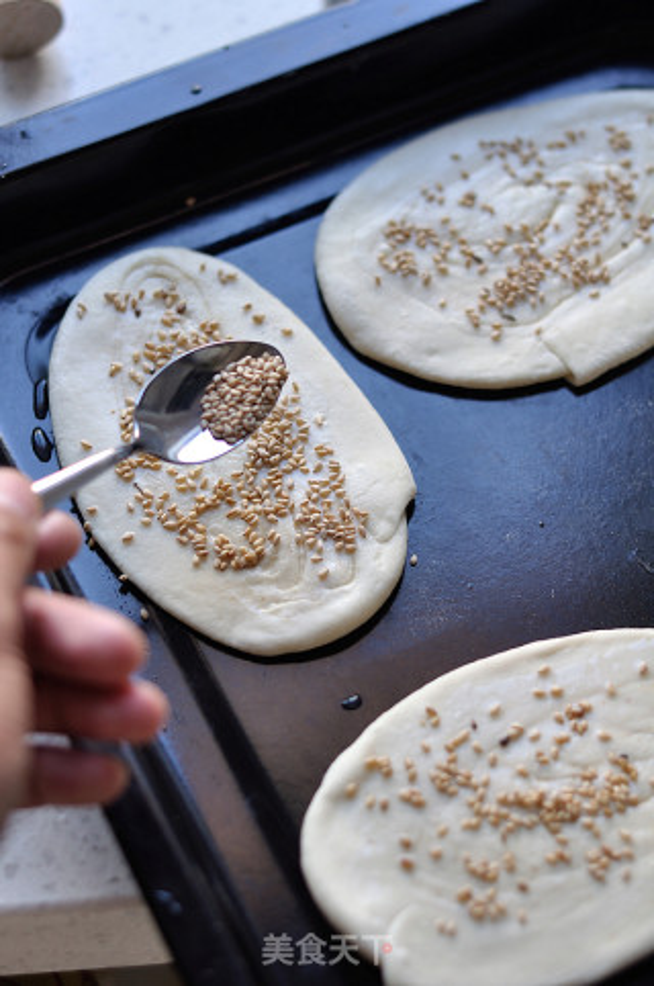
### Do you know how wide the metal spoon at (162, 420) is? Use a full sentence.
The width across the metal spoon at (162, 420) works out to 1.1 inches.

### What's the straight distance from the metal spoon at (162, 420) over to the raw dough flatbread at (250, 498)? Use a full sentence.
As the crow flies, the metal spoon at (162, 420) to the raw dough flatbread at (250, 498) is 1.5 inches.

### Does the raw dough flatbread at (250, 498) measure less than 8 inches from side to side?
yes

